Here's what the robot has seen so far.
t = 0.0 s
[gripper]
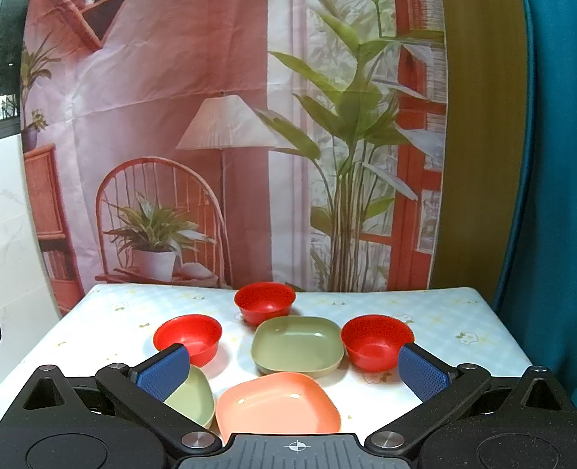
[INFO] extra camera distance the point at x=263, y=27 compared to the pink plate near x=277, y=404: 0.227m.
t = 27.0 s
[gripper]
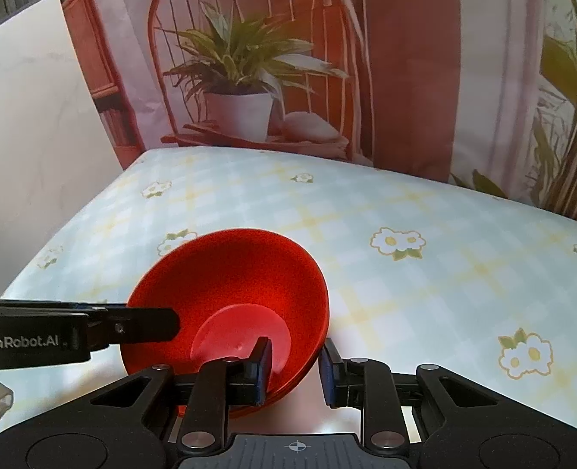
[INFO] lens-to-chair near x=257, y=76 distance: 0.448m.
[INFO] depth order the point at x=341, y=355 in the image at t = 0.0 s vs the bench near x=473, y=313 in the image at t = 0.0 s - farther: The bench near x=473, y=313 in the image at t = 0.0 s.
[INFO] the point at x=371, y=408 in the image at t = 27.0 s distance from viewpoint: 0.064m.
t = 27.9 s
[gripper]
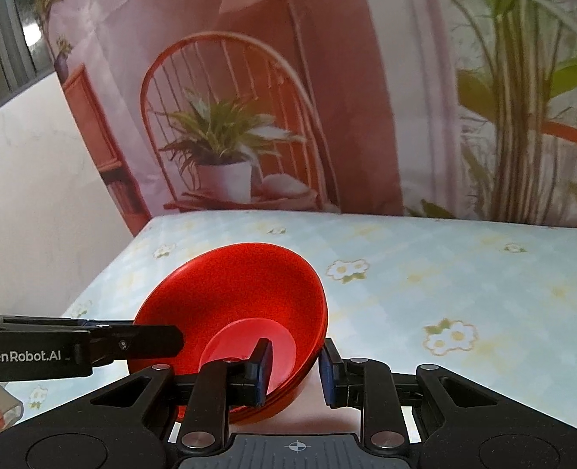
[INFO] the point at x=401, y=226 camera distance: 0.399m.
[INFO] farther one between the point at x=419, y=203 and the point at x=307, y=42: The point at x=419, y=203.
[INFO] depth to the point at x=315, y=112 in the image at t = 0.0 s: 0.674m.
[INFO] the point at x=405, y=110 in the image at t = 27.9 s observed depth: 0.398m.
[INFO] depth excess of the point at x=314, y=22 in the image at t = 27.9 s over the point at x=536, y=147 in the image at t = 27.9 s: 0.056m.
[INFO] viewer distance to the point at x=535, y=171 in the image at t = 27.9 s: 0.337m.
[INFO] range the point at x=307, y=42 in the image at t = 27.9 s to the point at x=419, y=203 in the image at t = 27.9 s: 0.290m.
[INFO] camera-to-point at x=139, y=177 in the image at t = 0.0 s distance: 0.780m.
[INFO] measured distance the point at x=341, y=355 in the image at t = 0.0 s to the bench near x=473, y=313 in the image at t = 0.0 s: 0.339m.
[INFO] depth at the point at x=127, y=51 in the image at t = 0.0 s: 0.680m.
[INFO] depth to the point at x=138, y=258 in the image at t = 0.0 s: 0.853m.
